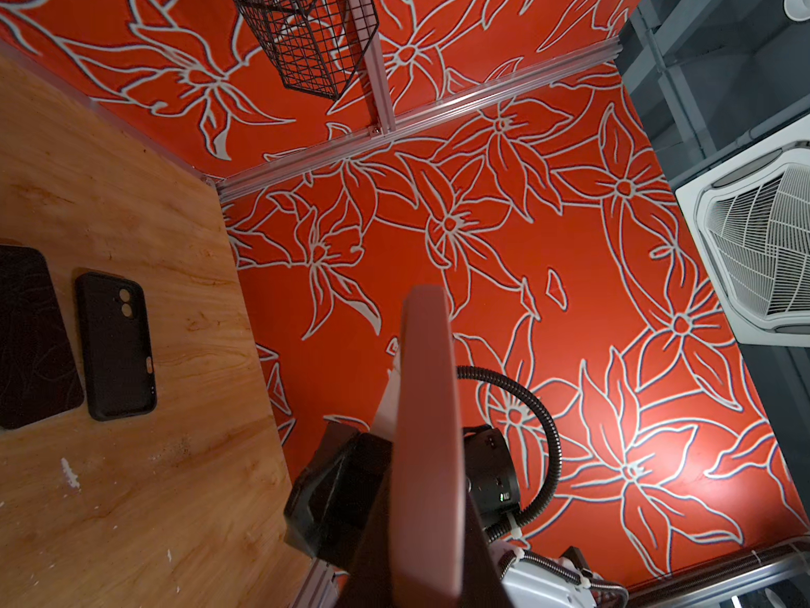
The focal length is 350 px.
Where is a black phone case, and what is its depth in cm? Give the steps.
Pixel: (120, 378)
Endpoints: (108, 275), (124, 417)
Size in the image = √((124 − 108)² + (417 − 275)²) = 143 px
Actual size ≈ 15.2 cm
Distance = focal length × actual size ÷ size in the image = 350 × 15.2 ÷ 143 = 37.2 cm
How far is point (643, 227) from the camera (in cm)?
75.5
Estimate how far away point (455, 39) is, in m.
0.630
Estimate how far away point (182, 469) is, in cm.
42.7
